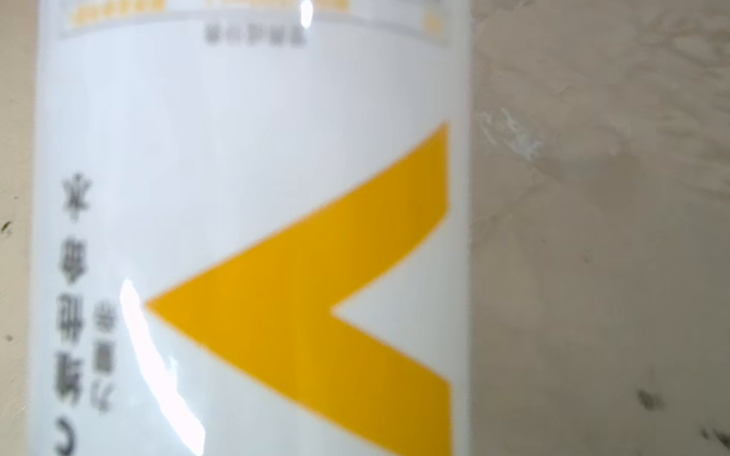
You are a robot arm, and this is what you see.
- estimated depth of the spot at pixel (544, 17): 21 cm.
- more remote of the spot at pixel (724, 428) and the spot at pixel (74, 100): The spot at pixel (724, 428).
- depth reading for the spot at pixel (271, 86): 5 cm.
